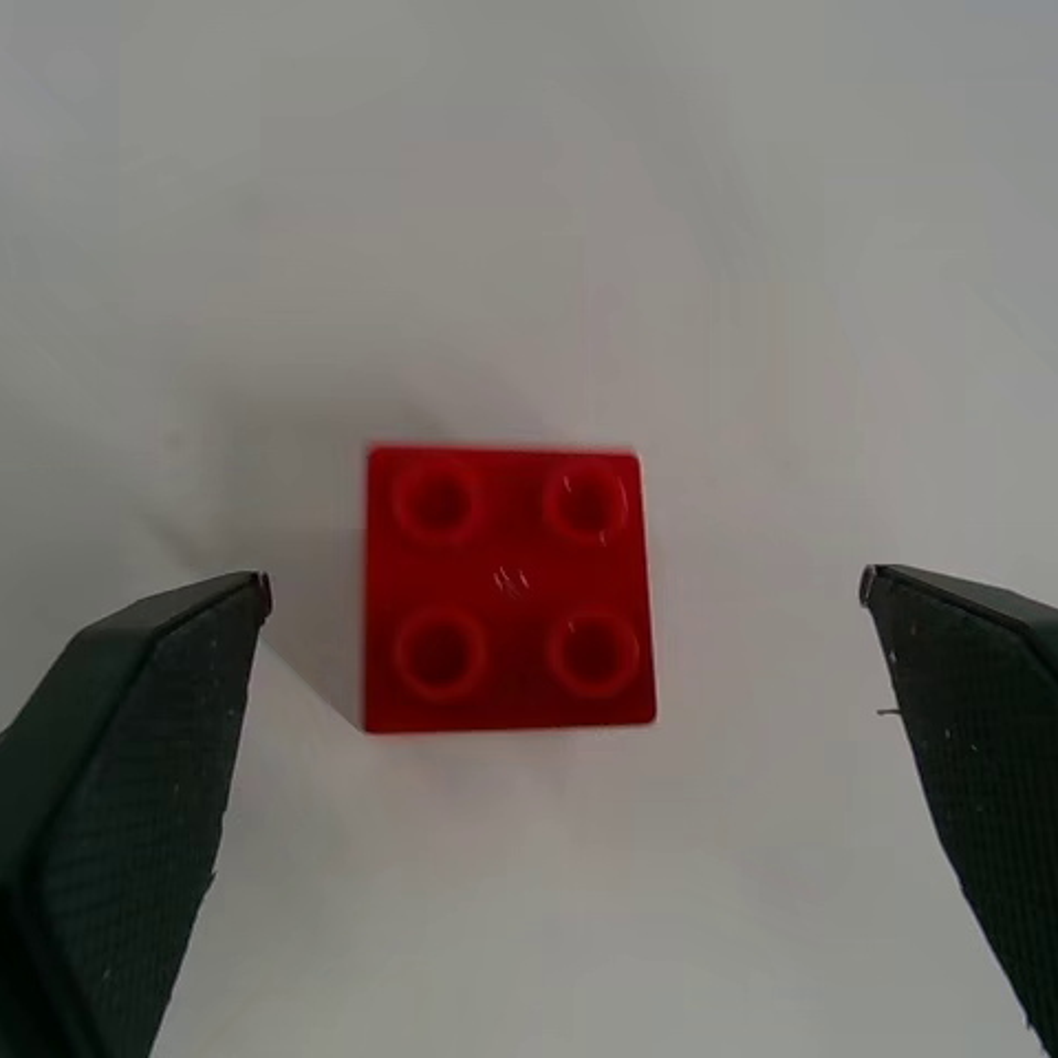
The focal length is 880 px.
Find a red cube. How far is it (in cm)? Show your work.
Location: (508, 587)
Edges: (362, 589), (649, 589)
Span in the image = 649 − 362 = 287 px
Physical span ≈ 3.3 cm
Depth = focal length × physical span ÷ span in the image = 880 × 3.3 ÷ 287 = 10.1 cm
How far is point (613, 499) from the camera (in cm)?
10.4
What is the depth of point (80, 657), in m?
0.07
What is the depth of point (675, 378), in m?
0.14
